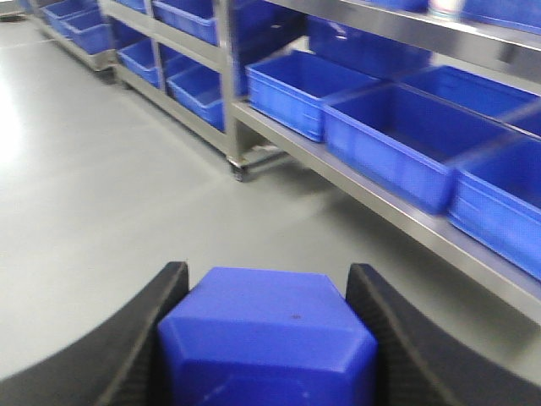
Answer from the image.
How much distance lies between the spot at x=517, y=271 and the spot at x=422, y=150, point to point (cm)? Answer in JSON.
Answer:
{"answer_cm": 55}
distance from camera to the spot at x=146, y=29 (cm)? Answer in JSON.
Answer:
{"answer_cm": 213}
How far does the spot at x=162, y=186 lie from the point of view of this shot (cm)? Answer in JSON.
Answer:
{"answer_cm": 188}
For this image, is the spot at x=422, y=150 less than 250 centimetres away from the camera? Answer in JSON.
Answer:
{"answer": true}
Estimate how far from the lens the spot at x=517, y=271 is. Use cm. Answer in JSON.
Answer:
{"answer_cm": 96}
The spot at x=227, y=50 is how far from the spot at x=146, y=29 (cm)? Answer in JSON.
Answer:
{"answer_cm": 75}
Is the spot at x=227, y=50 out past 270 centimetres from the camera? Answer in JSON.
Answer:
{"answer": false}
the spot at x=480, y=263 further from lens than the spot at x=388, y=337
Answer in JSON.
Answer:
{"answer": true}
